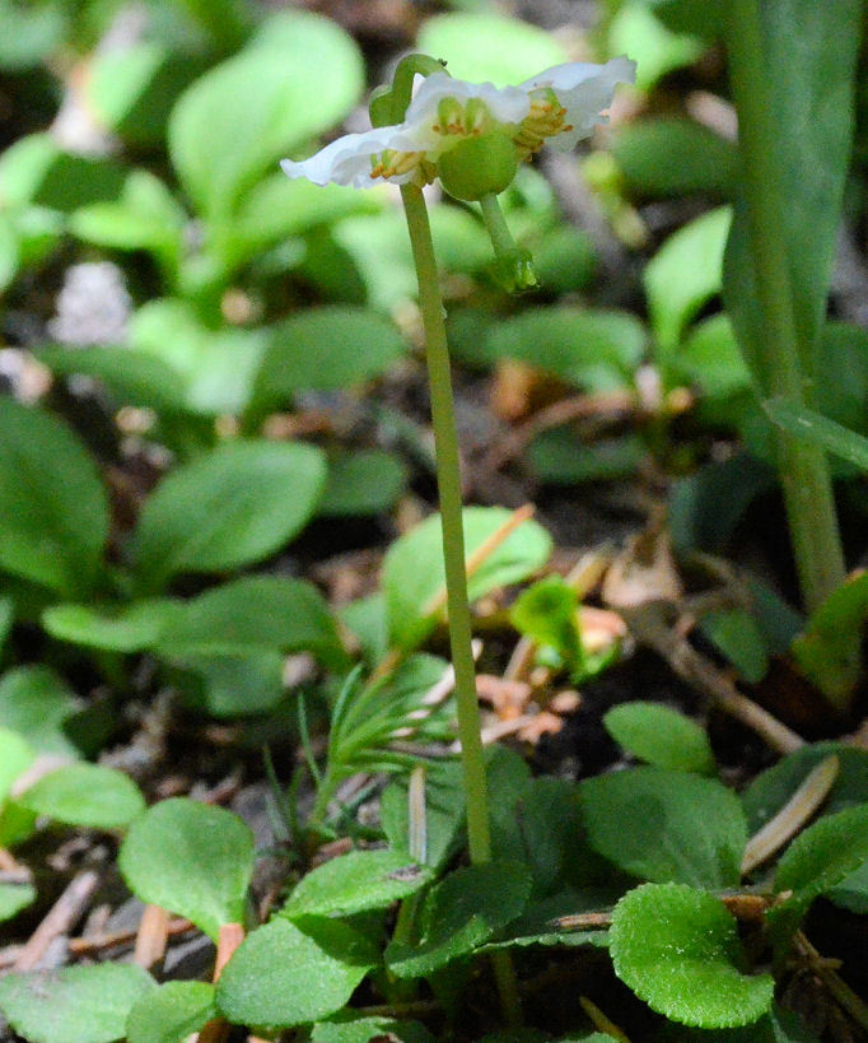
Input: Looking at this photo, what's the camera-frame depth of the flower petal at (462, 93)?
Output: 0.093m
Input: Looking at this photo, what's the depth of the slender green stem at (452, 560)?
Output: 0.106m
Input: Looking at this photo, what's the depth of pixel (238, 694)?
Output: 0.148m
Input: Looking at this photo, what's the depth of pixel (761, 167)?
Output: 0.127m
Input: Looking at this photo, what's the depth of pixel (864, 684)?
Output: 0.139m
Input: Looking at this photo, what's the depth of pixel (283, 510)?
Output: 0.155m
